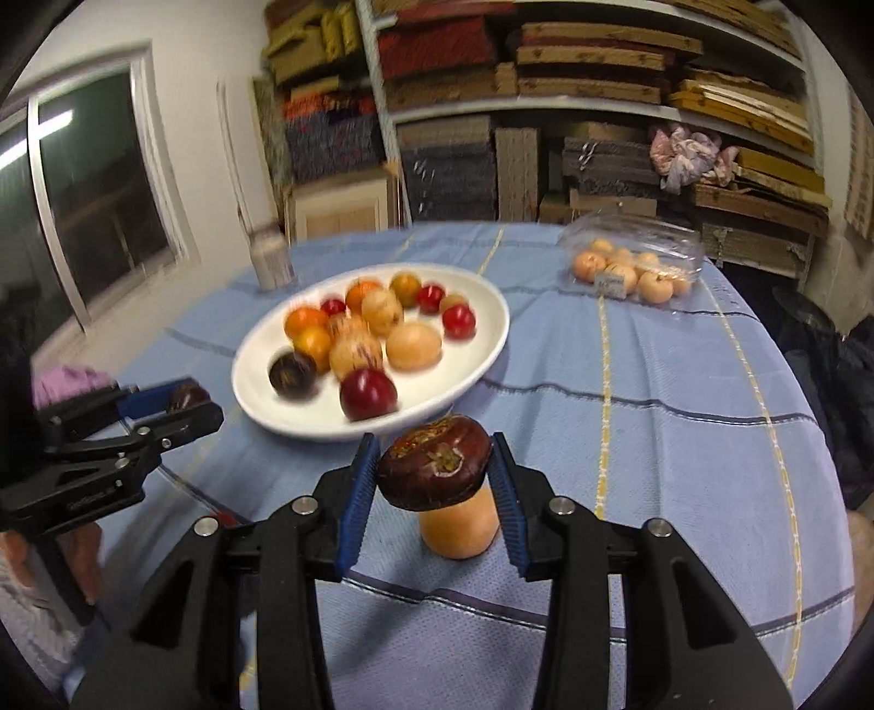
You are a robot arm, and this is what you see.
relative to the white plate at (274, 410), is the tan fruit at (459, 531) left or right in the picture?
right
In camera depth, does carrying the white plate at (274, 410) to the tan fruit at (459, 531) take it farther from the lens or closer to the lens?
closer
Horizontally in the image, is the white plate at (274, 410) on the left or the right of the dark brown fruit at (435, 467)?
left
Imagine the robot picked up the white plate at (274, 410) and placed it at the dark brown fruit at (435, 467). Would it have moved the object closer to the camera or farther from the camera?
closer
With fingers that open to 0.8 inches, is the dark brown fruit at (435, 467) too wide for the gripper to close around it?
yes
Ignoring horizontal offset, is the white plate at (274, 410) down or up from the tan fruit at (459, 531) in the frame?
up
